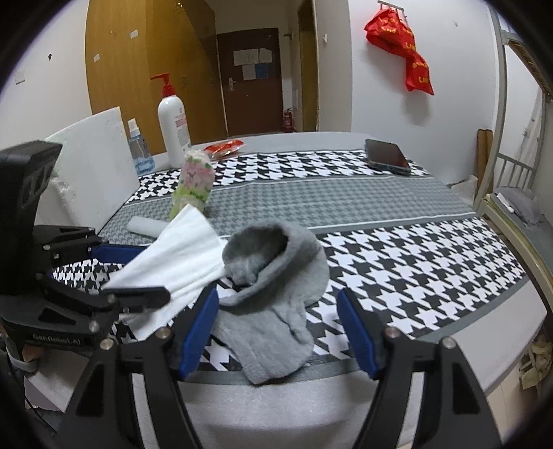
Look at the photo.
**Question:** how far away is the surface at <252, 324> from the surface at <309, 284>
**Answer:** 4.7 centimetres

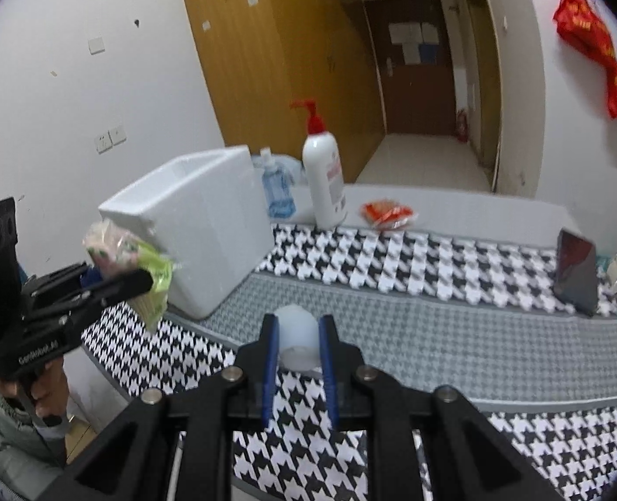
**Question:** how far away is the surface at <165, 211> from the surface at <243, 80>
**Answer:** 144.0 centimetres

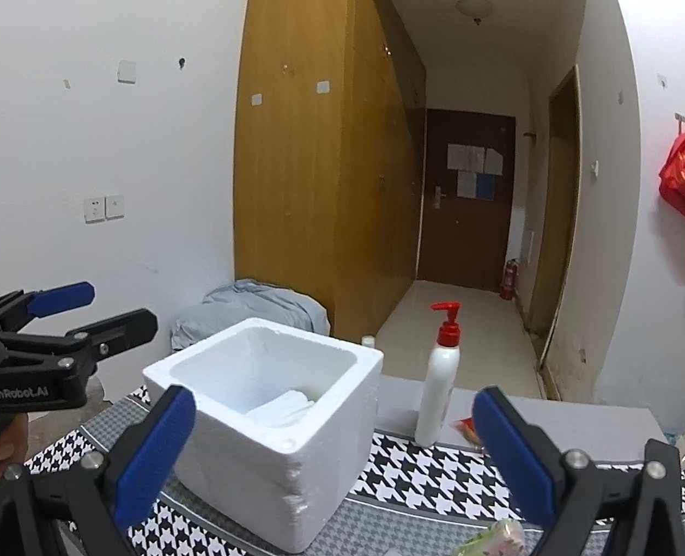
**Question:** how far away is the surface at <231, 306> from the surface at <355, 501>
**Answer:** 128.0 centimetres

